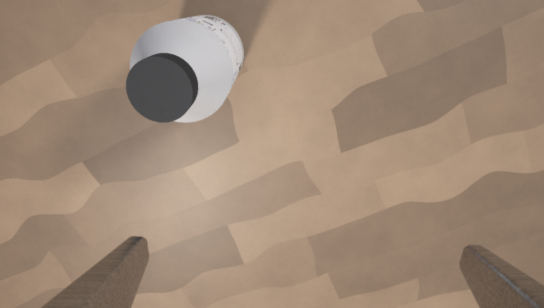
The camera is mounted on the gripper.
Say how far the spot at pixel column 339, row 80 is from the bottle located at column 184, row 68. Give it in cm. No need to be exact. 16 cm
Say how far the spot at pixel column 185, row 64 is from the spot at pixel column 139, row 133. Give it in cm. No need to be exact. 16 cm
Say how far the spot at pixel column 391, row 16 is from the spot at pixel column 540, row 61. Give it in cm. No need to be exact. 13 cm
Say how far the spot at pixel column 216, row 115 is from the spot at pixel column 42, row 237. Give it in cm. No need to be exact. 22 cm
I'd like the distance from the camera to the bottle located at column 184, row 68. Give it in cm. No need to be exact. 16 cm
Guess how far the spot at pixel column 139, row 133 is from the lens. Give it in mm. 306 mm
